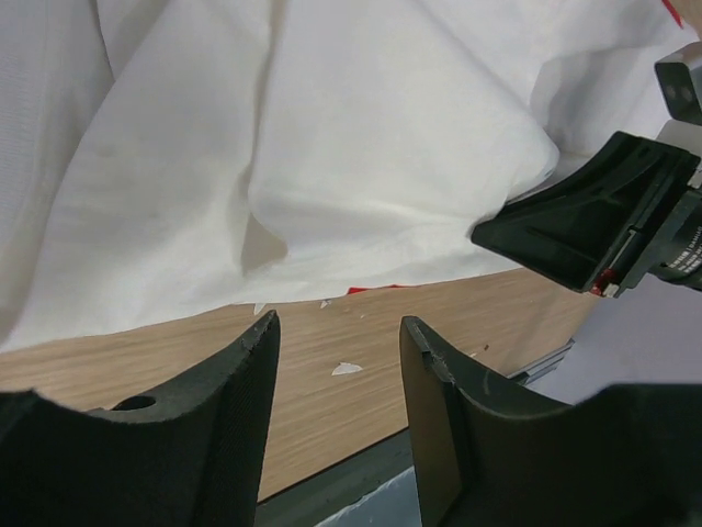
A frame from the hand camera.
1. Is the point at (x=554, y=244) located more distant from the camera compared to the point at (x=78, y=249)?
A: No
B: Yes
B
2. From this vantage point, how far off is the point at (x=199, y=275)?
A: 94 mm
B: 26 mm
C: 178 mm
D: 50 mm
C
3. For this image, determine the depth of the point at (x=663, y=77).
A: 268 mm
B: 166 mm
A
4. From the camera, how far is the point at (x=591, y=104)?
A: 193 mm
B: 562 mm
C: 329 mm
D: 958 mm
C
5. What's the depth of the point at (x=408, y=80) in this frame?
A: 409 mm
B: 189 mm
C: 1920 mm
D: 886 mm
B
